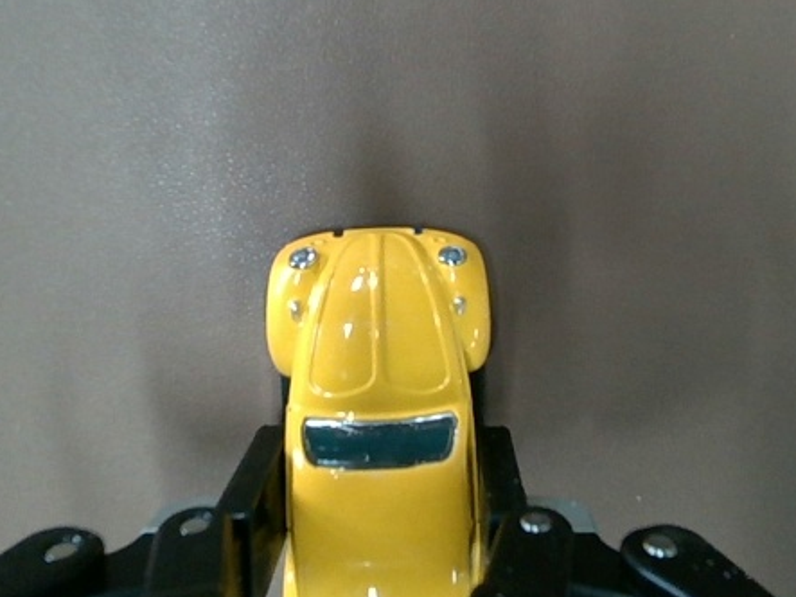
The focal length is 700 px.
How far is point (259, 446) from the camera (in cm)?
14.9
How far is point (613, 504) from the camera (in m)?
0.17
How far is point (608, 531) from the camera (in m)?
0.17
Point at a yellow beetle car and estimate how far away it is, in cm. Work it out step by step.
Location: (378, 335)
Opposite edges: (286, 426), (473, 426)
Size in pixels = 473 - 286 = 187 px
True size ~ 3.5 cm
Distance = focal length * true size / size in pixels = 700 * 3.5 / 187 = 13.1 cm
